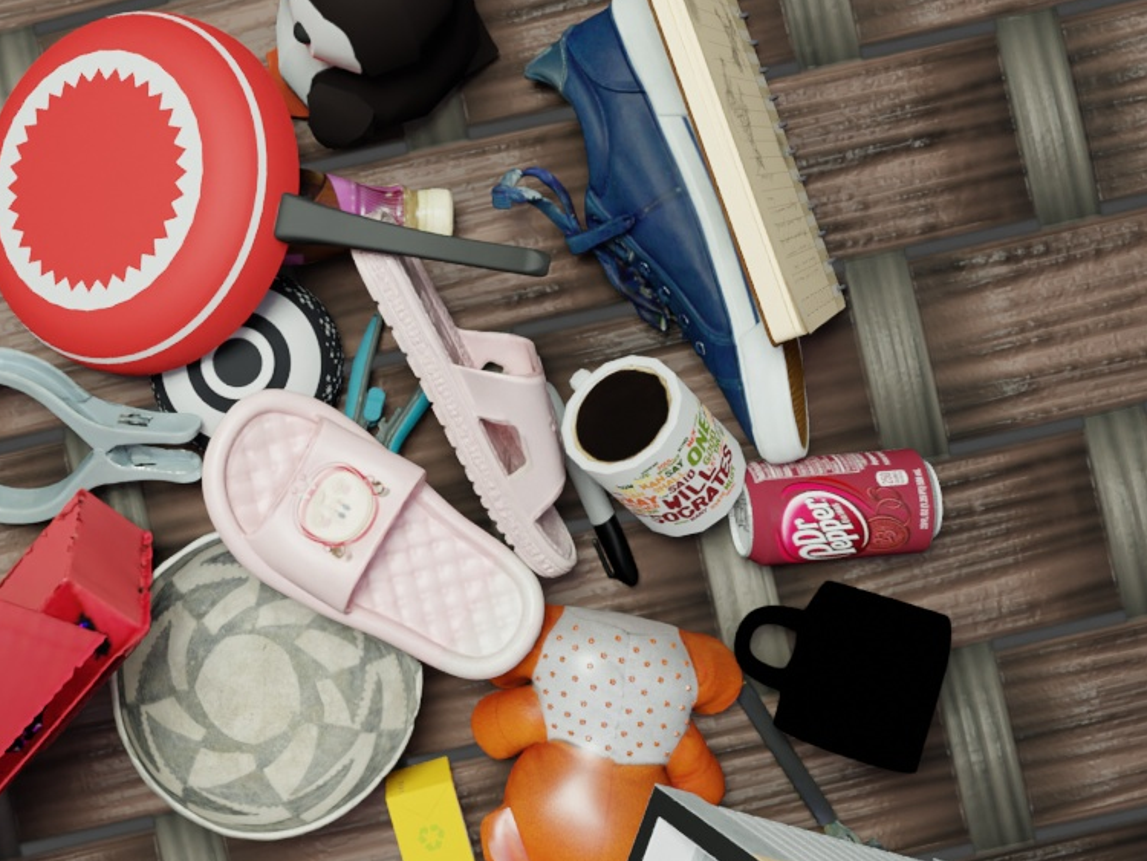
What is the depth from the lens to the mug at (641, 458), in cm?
83.2
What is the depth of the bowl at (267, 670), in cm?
83.5
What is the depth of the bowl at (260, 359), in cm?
84.6
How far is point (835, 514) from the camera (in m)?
0.818
